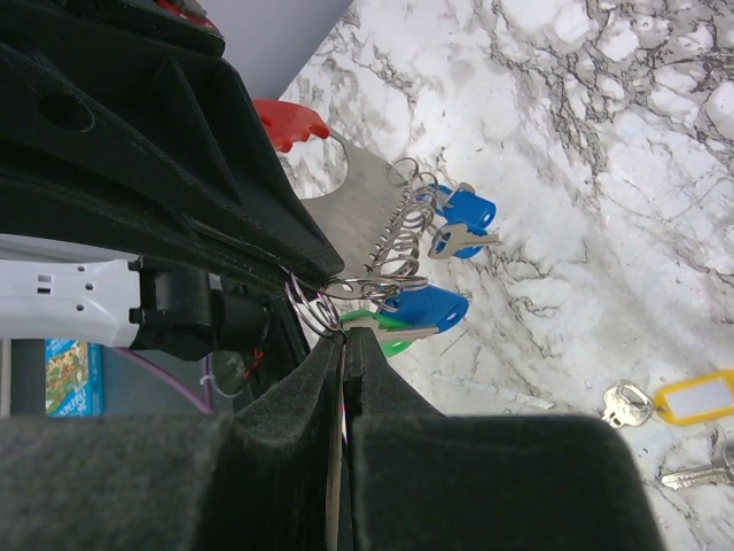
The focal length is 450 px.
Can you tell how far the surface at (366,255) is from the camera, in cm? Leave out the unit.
17.5
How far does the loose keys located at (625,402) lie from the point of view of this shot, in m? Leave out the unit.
0.270
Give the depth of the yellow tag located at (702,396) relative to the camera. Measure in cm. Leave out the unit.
24.5
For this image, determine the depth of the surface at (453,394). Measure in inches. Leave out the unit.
13.5
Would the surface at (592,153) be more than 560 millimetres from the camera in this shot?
No.
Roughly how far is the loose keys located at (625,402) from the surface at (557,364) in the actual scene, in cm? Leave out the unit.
4.5
